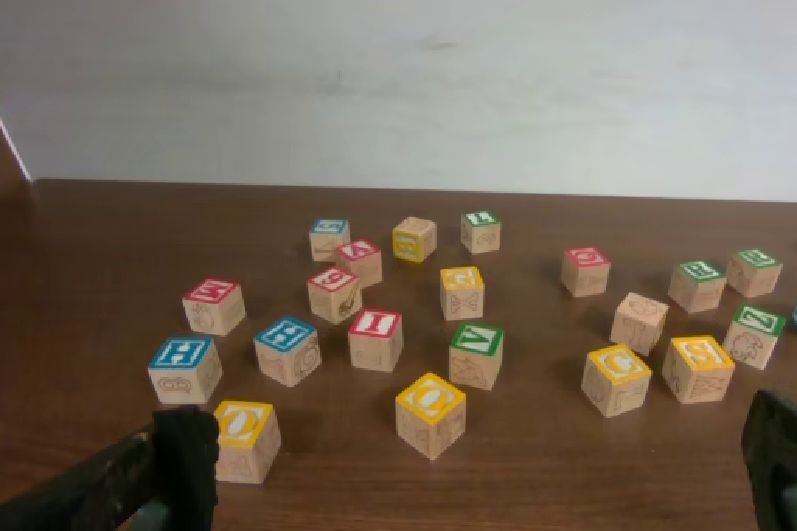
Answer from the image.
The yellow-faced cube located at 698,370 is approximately 1.8 inches in width.
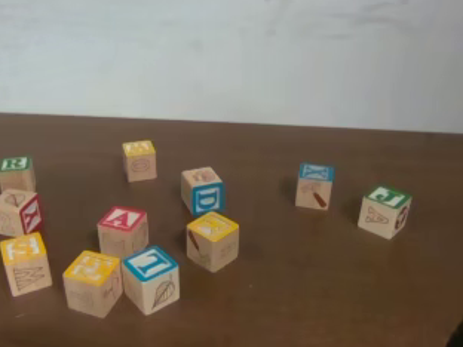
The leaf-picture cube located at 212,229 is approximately 1.6 inches in width.
